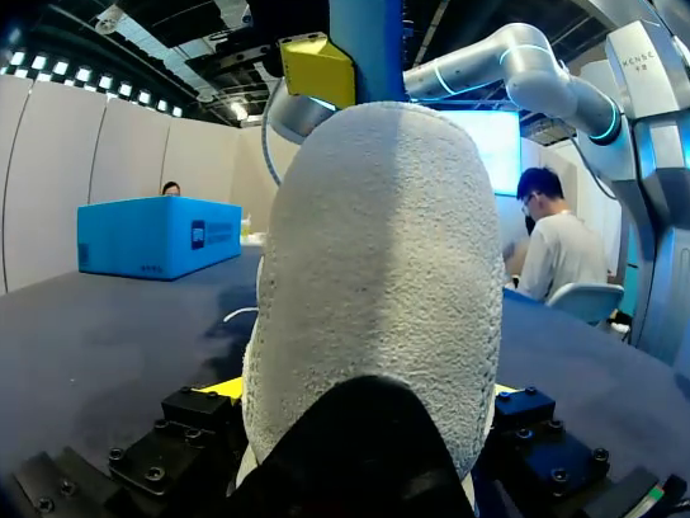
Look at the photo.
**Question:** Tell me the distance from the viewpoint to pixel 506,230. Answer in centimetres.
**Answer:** 174.0 cm

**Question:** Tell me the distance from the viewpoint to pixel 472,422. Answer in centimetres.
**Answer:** 4.8 cm

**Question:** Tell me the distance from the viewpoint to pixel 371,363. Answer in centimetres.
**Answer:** 5.1 cm

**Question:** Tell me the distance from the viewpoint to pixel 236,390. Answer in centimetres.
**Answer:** 8.0 cm

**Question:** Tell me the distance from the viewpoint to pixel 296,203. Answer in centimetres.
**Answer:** 6.3 cm

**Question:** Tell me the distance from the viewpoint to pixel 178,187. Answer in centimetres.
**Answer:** 183.4 cm

